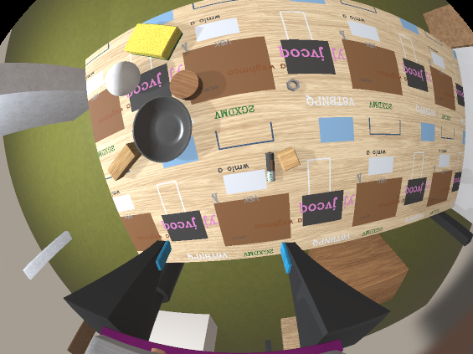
Input: What forward distance along the gripper's axis separates the fingertips from the block at 124,161?
A: 4.1 inches B: 8.0 inches C: 15.6 inches
Output: B
Input: Where does the nut sit laterally compared with the fingertips?
A: 3.9 inches to the left B: 3.9 inches to the right
Output: B
Input: alignment move for the block at 124,161?
A: 8.3 inches to the left, 0.8 inches up B: 8.3 inches to the right, 0.8 inches up
Output: A
Input: How far would my fingertips travel in a straight line to get to the cylinder?
A: 20.0 inches B: 9.9 inches C: 40.3 inches D: 4.9 inches
Output: B
Input: Before grasping the block at 288,158, does the gripper need to go left?
A: No B: Yes
Output: A
Input: fingertips to the battery, forward component along the approach axis only?
A: 28.6 inches B: 53.9 inches C: 15.1 inches D: 8.0 inches
Output: D
